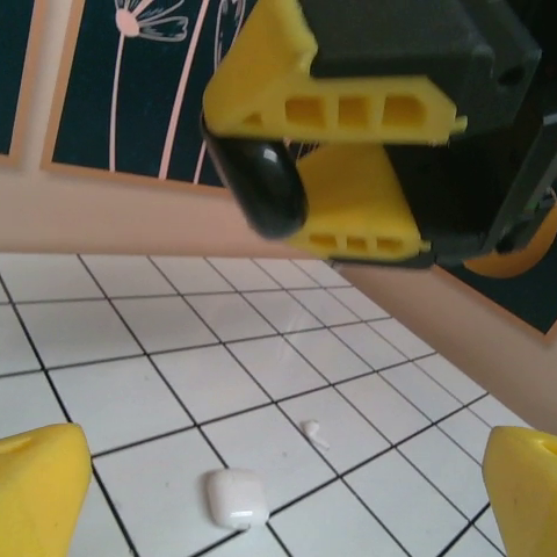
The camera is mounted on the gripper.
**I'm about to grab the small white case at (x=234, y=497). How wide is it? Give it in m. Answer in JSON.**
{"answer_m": 0.04}

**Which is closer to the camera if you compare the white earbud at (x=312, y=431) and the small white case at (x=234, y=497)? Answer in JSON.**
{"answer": "small white case"}

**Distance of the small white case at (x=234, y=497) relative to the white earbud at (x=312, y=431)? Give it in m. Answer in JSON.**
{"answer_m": 0.13}

